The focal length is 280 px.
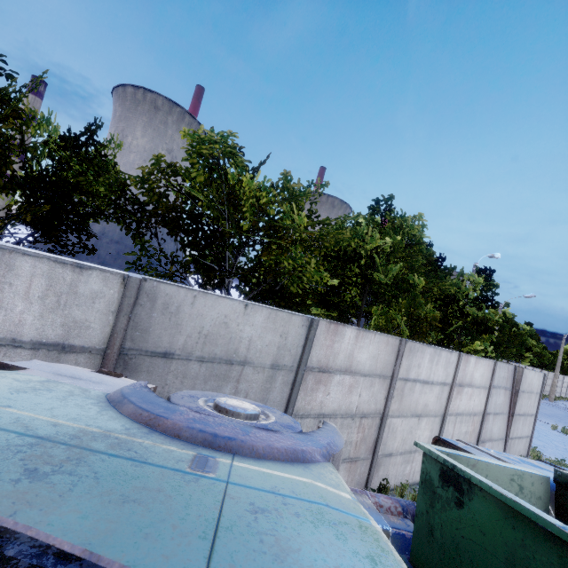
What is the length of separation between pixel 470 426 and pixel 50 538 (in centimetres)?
1144

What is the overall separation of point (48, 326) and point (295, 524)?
10.7 ft

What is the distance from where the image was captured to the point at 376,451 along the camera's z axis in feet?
21.3

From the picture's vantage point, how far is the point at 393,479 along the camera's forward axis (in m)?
7.06

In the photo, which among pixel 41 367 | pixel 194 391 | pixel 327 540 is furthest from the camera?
pixel 194 391

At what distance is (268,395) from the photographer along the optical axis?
468 centimetres

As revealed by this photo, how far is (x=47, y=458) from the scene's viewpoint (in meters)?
0.97

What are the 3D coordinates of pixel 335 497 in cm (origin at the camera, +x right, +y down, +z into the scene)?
(23, 94, 125)

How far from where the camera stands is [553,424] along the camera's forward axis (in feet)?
66.2

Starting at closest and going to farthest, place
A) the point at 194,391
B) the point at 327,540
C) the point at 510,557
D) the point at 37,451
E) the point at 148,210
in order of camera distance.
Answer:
1. the point at 327,540
2. the point at 37,451
3. the point at 510,557
4. the point at 194,391
5. the point at 148,210

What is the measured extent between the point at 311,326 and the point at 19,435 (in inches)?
162

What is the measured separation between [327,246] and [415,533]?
5.53 metres

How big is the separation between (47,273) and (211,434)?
2.67m

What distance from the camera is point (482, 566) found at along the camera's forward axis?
4.07ft

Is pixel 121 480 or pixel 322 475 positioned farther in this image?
pixel 322 475

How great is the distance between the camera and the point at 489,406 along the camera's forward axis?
1014 cm

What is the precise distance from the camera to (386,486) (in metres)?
6.93

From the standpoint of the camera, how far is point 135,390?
1.88 m

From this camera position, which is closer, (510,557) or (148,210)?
(510,557)

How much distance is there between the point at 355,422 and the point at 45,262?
6.00 meters

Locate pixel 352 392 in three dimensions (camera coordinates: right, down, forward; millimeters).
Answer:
(1438, 2273, 5938)

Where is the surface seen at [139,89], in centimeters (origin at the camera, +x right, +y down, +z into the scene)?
(-3450, -4660, 6794)

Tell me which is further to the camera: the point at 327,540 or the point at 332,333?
the point at 332,333
